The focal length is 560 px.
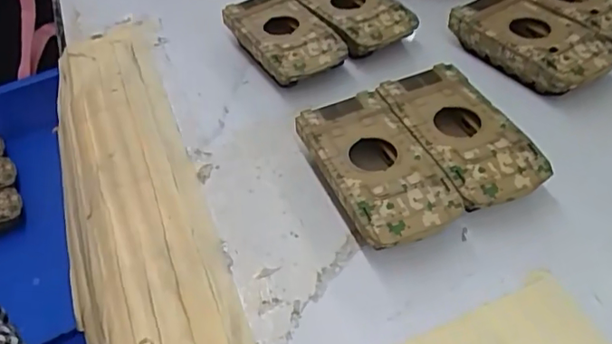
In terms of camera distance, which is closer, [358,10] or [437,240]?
[437,240]

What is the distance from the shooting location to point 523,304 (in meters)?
0.254

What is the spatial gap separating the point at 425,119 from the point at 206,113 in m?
0.138

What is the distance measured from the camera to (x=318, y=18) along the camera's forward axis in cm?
38.4

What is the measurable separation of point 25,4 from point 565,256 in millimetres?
757

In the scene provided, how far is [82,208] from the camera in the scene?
1.016 ft

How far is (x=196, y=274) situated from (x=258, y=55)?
0.535 feet

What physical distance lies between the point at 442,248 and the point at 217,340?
0.377 feet

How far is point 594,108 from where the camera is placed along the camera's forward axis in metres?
0.340

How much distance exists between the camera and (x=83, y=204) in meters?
0.310

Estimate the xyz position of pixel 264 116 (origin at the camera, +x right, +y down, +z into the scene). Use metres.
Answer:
(-0.026, -0.035, 0.353)

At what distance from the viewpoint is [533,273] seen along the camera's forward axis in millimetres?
264

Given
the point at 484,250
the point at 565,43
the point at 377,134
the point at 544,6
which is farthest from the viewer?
the point at 544,6

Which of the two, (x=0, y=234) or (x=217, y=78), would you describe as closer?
(x=217, y=78)

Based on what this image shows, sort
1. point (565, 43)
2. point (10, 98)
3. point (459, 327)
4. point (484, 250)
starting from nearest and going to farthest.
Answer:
point (459, 327)
point (484, 250)
point (565, 43)
point (10, 98)

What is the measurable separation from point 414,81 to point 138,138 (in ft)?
0.549

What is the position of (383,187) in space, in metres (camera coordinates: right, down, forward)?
(0.037, 0.008, 0.275)

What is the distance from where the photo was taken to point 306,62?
35.2cm

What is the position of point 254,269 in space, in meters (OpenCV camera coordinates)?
(-0.025, 0.047, 0.274)

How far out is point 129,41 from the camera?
420 mm

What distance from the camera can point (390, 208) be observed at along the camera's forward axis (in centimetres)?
26.6

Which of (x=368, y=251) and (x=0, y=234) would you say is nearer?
(x=368, y=251)

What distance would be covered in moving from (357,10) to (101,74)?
183 millimetres
